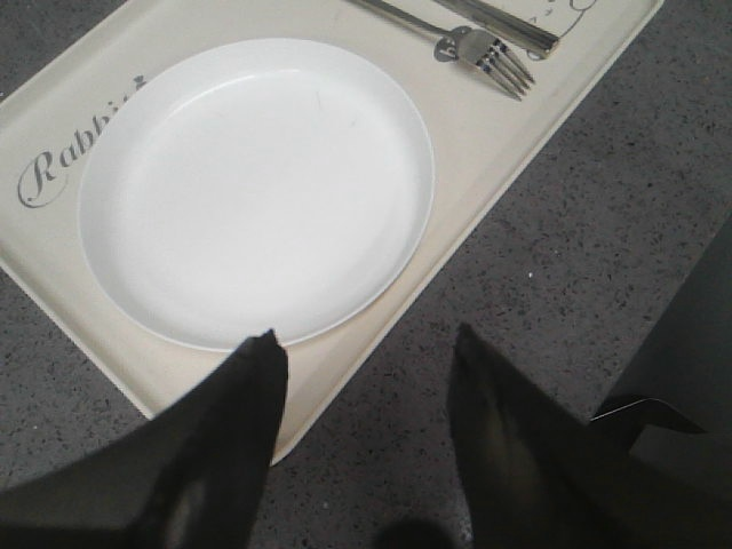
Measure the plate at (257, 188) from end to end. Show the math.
Real size ≈ 18.3 cm
Endpoints: (79, 212), (432, 174)
Apparent size = √((432 - 79)² + (212 - 174)²) = 355 px
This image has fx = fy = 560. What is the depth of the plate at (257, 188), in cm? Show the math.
Depth = focal length · real size / apparent size = 560 · 18.3 / 355 = 28.9 cm
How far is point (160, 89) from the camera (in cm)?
32.2
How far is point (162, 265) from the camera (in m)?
0.293
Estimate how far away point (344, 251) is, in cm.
28.8
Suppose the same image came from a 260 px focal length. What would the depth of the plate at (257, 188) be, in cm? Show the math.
Depth = focal length · real size / apparent size = 260 · 18.3 / 355 = 13.4 cm
